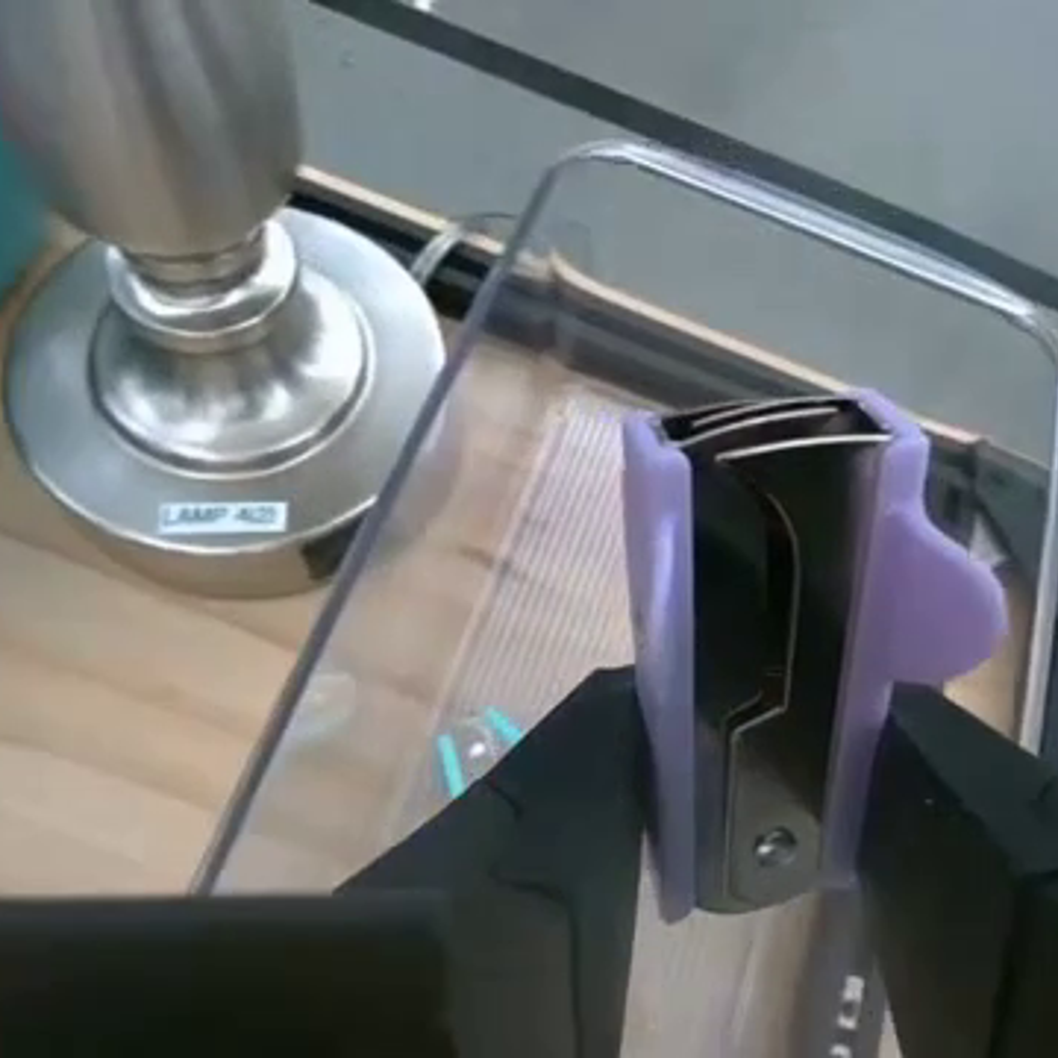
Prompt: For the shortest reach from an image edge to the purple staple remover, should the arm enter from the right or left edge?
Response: right

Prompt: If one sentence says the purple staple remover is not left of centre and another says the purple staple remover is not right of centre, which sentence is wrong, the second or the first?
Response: the second

